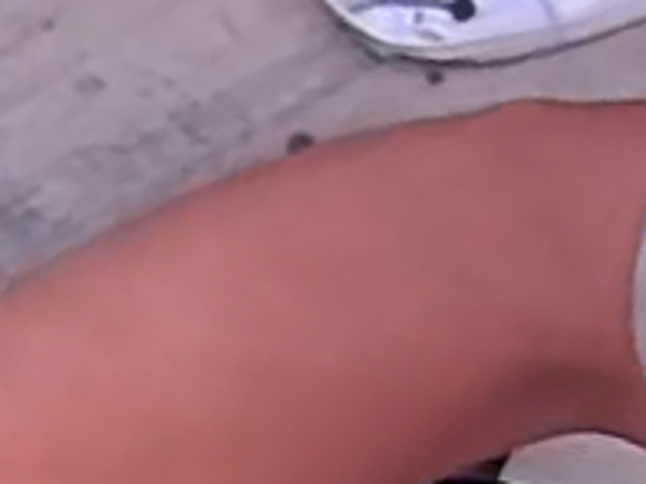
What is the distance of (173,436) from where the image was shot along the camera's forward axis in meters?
0.39

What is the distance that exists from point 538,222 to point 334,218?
0.04 m

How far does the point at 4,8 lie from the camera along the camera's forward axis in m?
1.60

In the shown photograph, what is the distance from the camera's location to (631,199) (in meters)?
0.37

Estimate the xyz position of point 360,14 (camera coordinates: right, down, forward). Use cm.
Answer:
(3.0, -18.2, 155.2)

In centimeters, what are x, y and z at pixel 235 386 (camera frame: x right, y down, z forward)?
(-1.7, 2.8, 37.8)

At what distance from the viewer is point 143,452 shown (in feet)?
1.27

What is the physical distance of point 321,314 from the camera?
0.37m

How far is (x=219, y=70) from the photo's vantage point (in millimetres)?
1521

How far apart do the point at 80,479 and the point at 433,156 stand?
9.6 centimetres

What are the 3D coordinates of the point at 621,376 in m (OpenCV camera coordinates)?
(0.057, 0.026, 0.374)

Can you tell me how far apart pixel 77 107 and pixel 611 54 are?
415mm

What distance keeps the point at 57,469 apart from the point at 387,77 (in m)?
1.11

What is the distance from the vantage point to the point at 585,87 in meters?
1.53

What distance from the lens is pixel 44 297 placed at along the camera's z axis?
39.7 centimetres

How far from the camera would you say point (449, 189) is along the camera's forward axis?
36.9cm
